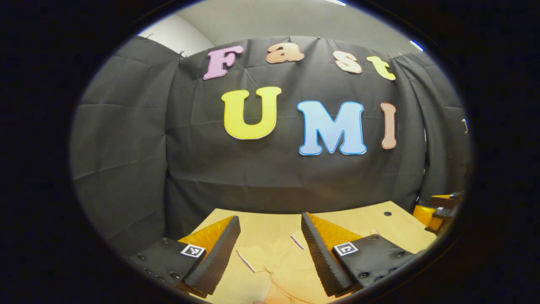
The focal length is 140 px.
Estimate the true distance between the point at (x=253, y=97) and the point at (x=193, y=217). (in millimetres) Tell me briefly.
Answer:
approx 1033mm
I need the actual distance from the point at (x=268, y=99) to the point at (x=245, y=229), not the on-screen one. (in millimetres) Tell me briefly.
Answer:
Straight line: 814mm.
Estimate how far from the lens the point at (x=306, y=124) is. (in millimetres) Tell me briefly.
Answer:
698mm or so.
